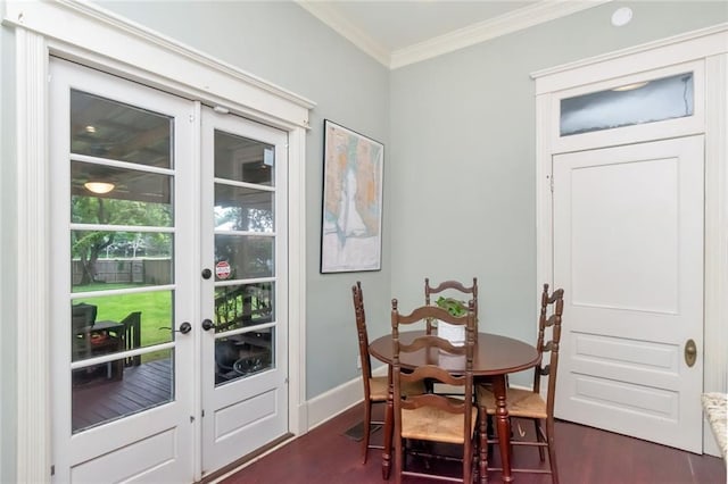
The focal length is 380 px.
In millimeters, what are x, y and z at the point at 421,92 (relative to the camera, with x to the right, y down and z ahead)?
(544, -1416, 3602)

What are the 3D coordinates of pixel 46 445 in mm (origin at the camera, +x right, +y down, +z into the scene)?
(-1338, 859, 1602)

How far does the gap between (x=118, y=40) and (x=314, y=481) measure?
2.54 m

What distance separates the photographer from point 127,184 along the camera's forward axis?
1.95 meters

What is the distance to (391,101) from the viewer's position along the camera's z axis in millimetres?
3779

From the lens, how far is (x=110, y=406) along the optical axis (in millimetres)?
1889

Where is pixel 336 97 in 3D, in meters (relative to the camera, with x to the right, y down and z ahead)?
(-0.23, -1.19, 3.12)

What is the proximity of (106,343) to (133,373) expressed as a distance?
0.22 metres

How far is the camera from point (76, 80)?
175 cm

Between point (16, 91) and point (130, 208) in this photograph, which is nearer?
point (16, 91)

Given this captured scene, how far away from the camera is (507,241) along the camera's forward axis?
10.4 feet

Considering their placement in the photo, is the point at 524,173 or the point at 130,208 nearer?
the point at 130,208

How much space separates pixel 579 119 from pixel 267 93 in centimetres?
232

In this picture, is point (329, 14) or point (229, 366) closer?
point (229, 366)

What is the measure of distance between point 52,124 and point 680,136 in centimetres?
358

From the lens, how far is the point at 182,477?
2.15m

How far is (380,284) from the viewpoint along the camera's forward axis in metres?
3.67

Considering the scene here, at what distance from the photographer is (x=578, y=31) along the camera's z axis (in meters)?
2.88

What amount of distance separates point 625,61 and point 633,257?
139 centimetres

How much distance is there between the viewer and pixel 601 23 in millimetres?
2791

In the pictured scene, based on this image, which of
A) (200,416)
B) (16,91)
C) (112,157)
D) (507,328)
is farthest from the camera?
(507,328)

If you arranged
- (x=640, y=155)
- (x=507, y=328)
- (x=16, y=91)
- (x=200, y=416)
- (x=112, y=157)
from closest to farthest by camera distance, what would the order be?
1. (x=16, y=91)
2. (x=112, y=157)
3. (x=200, y=416)
4. (x=640, y=155)
5. (x=507, y=328)

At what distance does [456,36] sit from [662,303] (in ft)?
8.69
